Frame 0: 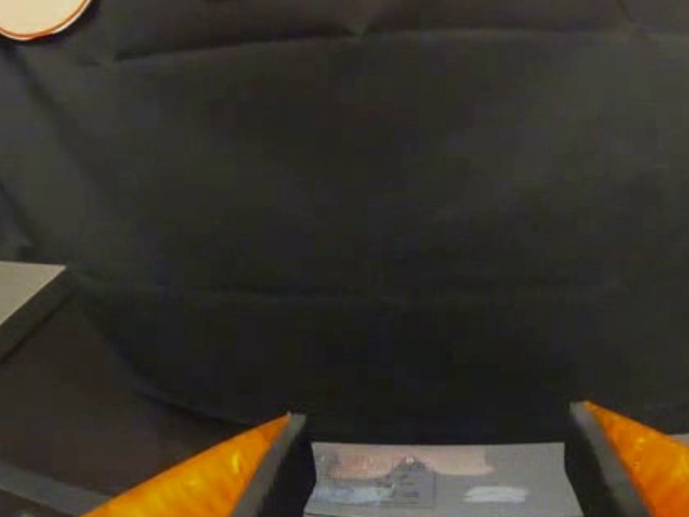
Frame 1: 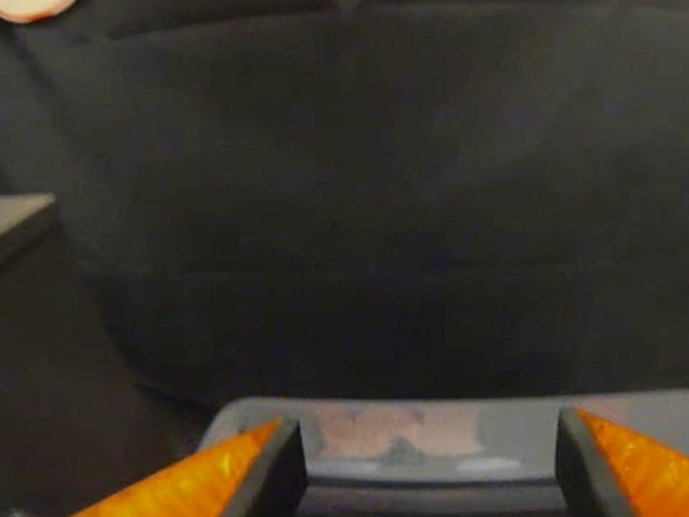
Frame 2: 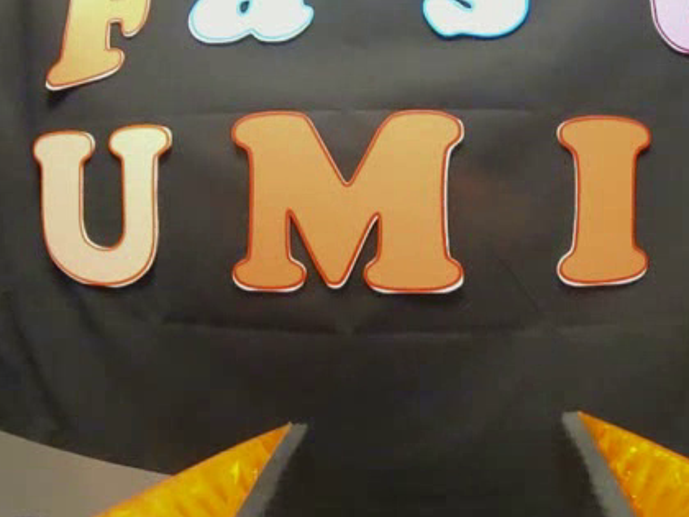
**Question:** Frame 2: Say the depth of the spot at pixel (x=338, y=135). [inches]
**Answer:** 33.3

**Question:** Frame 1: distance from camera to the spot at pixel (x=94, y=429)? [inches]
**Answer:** 11.8

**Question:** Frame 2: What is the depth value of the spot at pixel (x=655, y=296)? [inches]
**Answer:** 31.8

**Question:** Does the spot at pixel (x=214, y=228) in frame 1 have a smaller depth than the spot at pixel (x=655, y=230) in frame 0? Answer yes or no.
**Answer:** no

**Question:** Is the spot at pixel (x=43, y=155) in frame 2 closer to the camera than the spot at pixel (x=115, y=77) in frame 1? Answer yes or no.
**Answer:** no

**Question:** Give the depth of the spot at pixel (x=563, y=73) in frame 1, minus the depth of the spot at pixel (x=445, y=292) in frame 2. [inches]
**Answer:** -10.7

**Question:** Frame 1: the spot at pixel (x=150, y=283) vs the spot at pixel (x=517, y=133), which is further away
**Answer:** spot at pixel (x=150, y=283)

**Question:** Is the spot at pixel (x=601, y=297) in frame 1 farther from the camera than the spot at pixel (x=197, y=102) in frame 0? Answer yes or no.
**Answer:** yes

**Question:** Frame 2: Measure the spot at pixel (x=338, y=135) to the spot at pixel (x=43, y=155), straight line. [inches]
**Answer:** 23.5

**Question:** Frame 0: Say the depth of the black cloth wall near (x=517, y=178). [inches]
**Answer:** 25.1

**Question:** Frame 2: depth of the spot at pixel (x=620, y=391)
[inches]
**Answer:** 32.5

